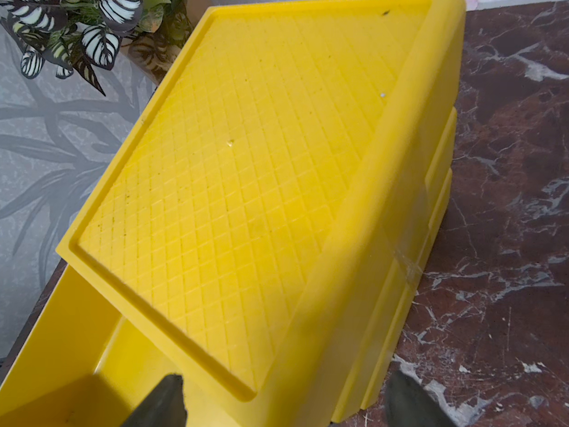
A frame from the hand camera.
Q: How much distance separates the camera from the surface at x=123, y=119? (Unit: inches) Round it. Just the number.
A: 28
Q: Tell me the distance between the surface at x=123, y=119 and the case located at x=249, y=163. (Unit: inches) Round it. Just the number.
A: 26
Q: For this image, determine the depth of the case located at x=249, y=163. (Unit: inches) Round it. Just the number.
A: 7
